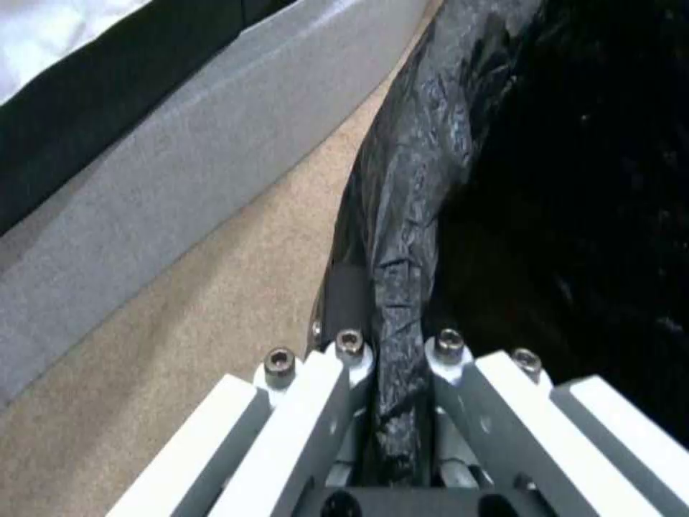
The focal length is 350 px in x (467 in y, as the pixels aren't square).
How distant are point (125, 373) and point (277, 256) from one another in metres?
0.221

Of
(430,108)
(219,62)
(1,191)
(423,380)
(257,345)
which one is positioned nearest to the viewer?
(423,380)

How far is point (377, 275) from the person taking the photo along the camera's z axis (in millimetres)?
99

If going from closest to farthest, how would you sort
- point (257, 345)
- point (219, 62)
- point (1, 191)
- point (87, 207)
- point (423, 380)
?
point (423, 380) → point (1, 191) → point (87, 207) → point (219, 62) → point (257, 345)

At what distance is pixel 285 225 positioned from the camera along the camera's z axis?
0.546 meters

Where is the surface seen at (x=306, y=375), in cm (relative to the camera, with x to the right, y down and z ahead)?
(-0.9, 2.1, 8.2)

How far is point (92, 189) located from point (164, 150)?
0.251 ft

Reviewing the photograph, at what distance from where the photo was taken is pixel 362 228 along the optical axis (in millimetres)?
118

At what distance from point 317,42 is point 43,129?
343 millimetres

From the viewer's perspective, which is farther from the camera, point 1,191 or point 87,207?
point 87,207

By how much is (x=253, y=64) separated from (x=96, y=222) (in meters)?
0.220

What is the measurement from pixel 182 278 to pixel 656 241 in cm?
49.8

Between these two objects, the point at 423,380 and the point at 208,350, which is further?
the point at 208,350

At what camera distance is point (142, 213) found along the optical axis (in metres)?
0.405

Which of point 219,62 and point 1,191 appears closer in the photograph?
point 1,191

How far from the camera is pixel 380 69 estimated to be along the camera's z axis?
682 millimetres

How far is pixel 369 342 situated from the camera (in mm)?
96

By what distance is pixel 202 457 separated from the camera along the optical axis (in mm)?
65

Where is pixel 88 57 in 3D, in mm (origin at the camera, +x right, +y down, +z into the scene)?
(-184, -108, 249)

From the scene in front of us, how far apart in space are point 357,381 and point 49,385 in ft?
1.578

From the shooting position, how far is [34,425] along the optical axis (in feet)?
1.273

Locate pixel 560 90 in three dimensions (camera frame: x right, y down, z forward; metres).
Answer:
(0.114, -0.066, 0.182)

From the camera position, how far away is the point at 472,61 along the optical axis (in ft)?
0.406
